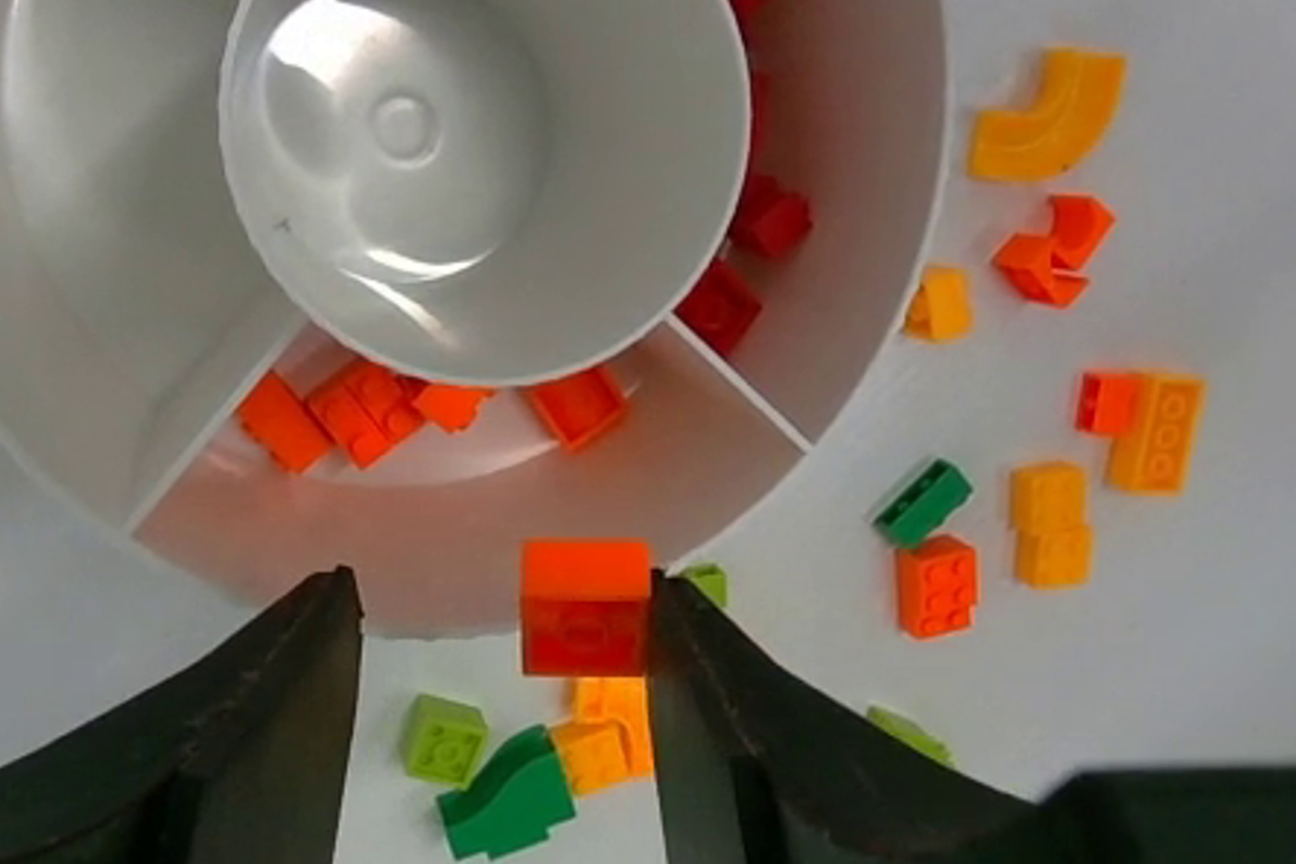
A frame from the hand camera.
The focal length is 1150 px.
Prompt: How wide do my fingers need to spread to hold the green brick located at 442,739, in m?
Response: ~0.019 m

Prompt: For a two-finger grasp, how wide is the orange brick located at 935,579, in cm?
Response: ~2.0 cm

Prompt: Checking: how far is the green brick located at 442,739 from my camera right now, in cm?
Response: ~27.1 cm

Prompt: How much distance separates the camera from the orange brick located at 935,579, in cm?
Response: ~29.0 cm

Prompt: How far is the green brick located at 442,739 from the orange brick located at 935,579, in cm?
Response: ~13.0 cm

